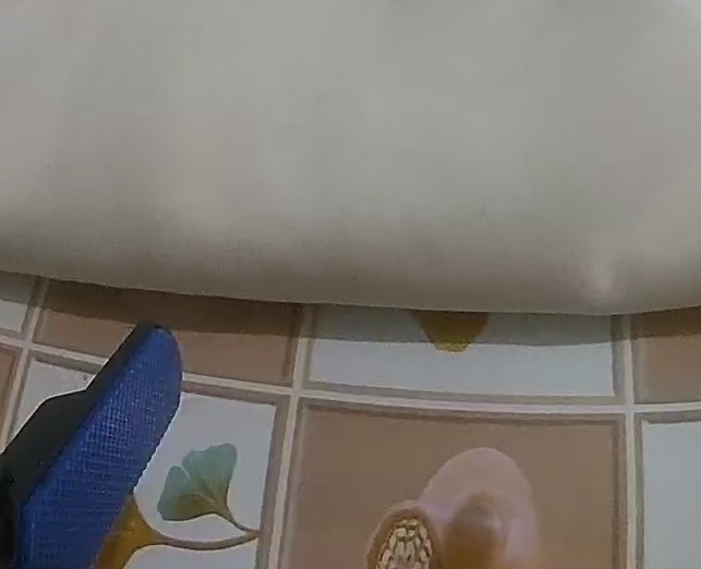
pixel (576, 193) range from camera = 0.177 m
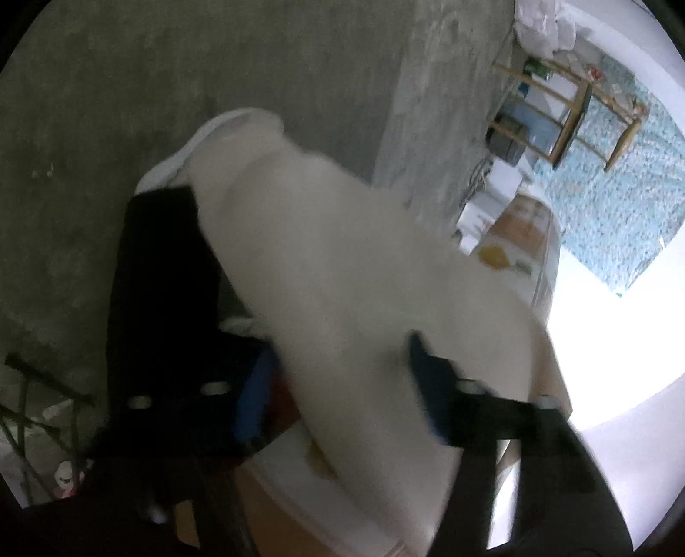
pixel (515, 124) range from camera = 1.077 m
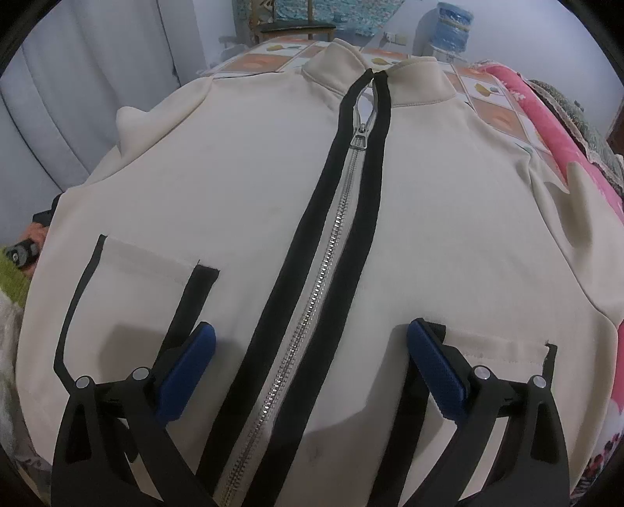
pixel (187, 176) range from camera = 0.158 m
